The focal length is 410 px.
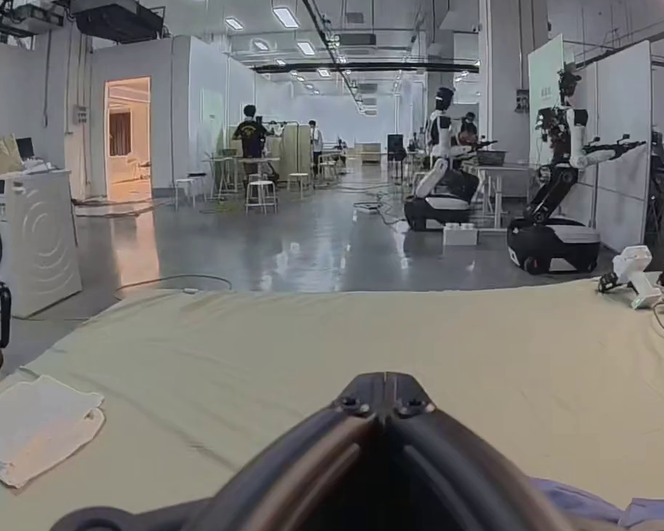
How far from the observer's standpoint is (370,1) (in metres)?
7.09

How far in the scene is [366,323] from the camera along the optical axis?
1089 mm

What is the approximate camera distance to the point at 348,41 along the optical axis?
7.17 m

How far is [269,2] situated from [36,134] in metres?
4.91

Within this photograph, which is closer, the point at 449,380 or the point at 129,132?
the point at 449,380

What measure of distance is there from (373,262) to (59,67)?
665.5 cm

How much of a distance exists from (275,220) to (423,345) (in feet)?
14.26

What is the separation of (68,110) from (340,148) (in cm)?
501.6

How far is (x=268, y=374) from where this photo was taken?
848 mm

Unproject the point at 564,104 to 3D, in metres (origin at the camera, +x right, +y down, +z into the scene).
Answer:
(1.697, -1.156, 2.523)

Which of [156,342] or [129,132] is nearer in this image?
[156,342]

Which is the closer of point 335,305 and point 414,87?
point 335,305

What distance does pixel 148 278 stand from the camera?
3.02 metres

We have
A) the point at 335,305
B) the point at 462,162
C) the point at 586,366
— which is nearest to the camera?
the point at 586,366

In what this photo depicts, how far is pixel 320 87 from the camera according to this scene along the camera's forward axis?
7.13m

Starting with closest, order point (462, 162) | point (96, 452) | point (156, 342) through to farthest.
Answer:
point (96, 452), point (156, 342), point (462, 162)

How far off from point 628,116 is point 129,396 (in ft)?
11.58

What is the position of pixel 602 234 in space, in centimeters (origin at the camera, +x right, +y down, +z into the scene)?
(245.7, -21.8, 321.3)

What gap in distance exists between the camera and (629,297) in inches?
42.08

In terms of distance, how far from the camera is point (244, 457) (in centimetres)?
60.4

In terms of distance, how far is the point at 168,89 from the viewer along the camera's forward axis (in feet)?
20.91

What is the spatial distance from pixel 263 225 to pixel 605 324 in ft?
14.02

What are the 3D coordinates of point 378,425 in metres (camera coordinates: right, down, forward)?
(0.010, 0.039, 0.095)
